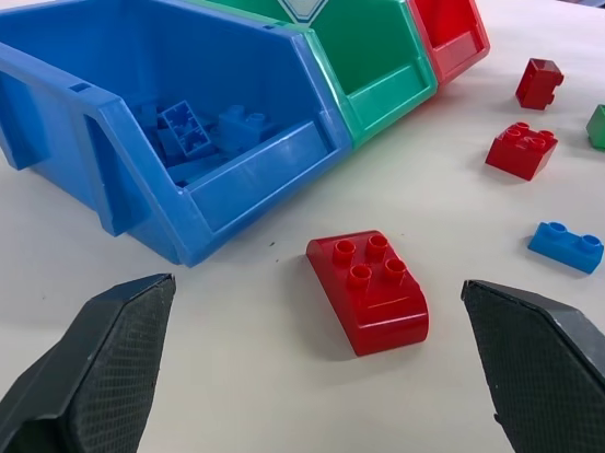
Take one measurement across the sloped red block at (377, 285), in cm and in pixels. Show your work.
Physical span ≈ 3.5 cm
Edge pixels: (333, 307), (408, 270)
Span in pixels = sqrt((408 - 333)^2 + (307 - 270)^2) = 84 px
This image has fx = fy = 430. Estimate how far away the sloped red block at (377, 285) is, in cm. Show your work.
Depth = focal length * physical span / span in pixels = 430 * 3.5 / 84 = 17.9 cm
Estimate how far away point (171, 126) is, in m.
0.25
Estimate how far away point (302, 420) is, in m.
0.15
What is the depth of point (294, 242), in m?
0.22
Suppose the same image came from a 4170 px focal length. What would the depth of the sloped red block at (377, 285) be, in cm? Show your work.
Depth = focal length * physical span / span in pixels = 4170 * 3.5 / 84 = 173.8 cm
